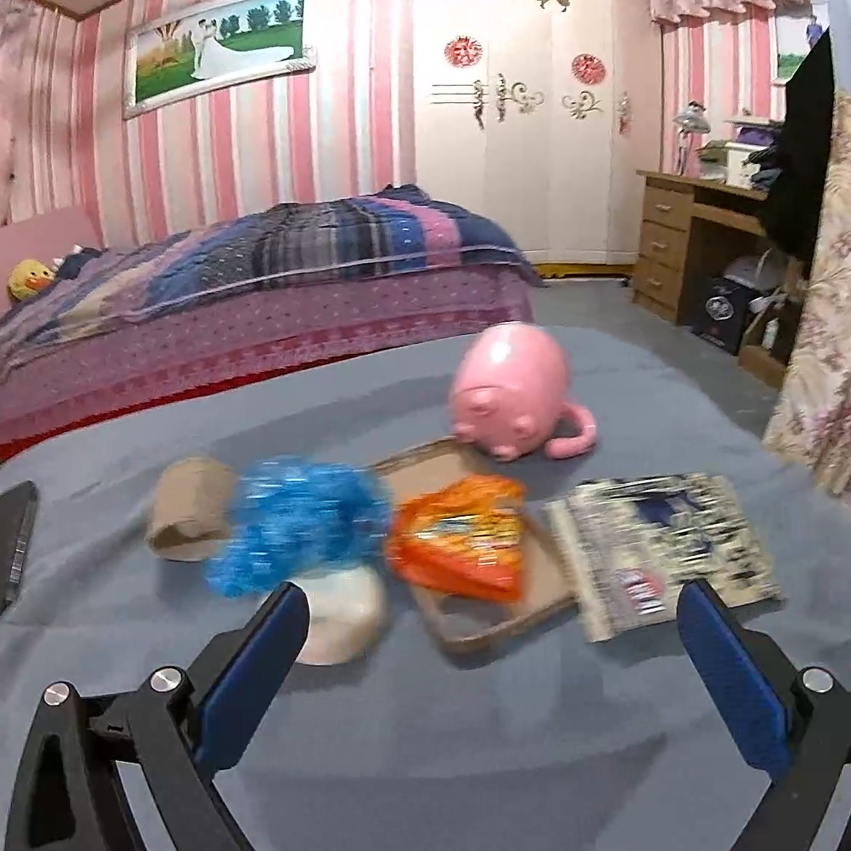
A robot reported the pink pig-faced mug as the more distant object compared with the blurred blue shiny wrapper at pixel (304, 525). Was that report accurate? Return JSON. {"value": "yes"}
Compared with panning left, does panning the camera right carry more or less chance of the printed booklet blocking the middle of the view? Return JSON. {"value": "more"}
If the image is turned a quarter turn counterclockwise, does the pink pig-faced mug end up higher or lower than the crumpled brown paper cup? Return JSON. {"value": "higher"}
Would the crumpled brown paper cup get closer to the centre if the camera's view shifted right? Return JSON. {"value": "no"}
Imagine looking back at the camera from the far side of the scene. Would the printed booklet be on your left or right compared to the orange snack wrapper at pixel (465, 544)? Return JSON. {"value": "left"}
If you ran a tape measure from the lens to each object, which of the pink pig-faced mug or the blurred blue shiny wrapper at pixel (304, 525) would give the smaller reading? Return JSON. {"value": "the blurred blue shiny wrapper"}
